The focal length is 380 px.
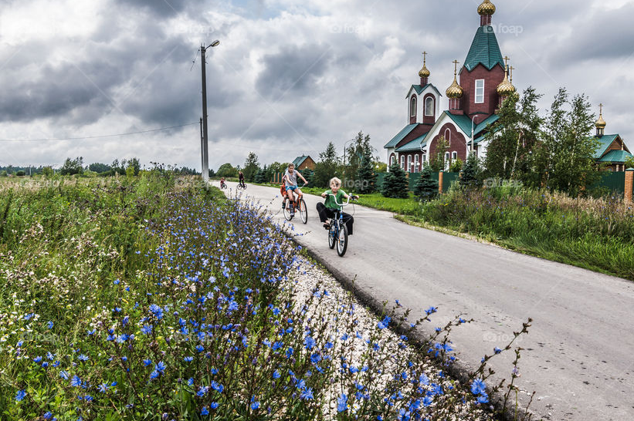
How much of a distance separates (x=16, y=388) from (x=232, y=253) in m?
2.73

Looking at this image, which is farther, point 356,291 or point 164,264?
point 356,291

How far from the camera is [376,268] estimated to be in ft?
22.5

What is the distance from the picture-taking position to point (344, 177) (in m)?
36.7

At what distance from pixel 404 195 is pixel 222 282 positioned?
2833 cm

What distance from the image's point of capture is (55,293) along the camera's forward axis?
3812 millimetres

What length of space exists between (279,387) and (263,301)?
2293 millimetres

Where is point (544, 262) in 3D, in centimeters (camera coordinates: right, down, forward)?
(463, 106, 761)

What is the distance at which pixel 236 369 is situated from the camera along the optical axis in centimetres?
226

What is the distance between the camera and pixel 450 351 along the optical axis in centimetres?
370

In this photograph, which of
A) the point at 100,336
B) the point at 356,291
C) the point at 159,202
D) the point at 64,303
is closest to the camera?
the point at 100,336

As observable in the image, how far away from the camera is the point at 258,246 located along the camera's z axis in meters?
5.29

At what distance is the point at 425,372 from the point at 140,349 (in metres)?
2.25

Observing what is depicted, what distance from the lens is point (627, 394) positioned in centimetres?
294

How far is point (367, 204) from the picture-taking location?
21456mm

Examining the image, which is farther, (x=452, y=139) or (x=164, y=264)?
(x=452, y=139)

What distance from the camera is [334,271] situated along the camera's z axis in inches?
263

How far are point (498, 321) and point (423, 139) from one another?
48.9m

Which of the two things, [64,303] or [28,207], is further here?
[28,207]

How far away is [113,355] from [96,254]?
354 centimetres

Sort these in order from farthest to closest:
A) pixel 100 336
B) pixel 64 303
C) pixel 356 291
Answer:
pixel 356 291 → pixel 64 303 → pixel 100 336

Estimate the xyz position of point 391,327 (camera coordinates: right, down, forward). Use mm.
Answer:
(831, 1300, 4260)

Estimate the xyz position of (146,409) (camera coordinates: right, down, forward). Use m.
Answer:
(-0.92, 1.07, 2.13)
